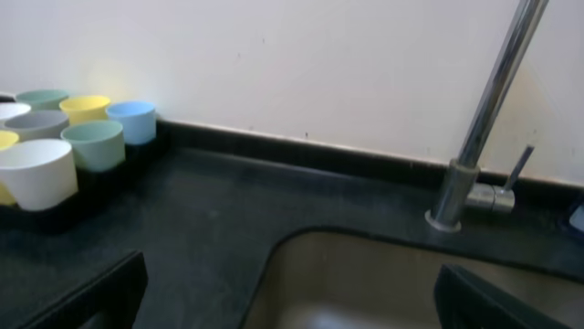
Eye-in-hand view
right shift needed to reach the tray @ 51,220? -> nope
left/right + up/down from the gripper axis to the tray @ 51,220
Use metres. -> 0.287 m to the left and 0.145 m down
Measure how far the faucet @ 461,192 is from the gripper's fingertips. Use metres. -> approx. 0.370 m
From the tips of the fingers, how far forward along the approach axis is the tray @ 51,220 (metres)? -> approx. 0.204 m
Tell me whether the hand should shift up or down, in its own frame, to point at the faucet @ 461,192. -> down
